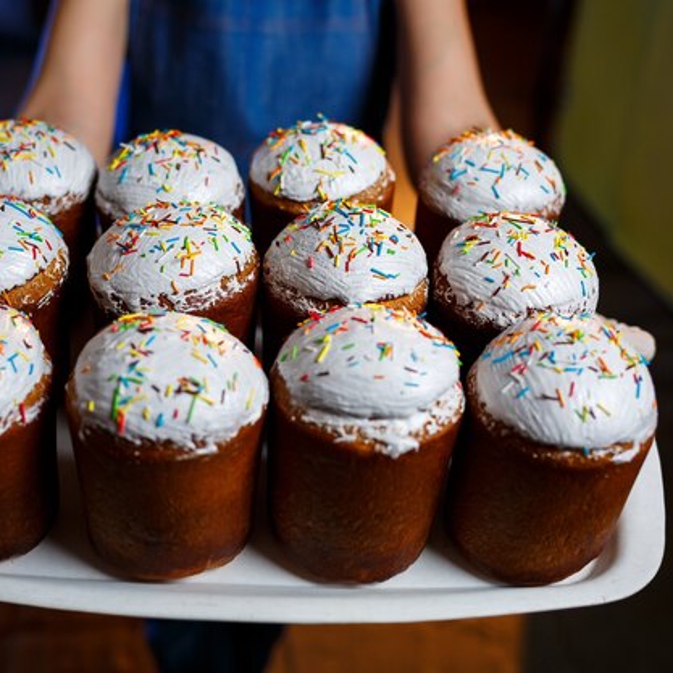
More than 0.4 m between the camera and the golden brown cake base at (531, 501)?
Yes.

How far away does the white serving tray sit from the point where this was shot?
0.694 m.

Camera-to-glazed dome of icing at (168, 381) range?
0.653 m.

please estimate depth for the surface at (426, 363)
0.669 m.

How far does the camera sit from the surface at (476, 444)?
0.688 m.

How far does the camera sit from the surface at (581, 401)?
0.658 m.

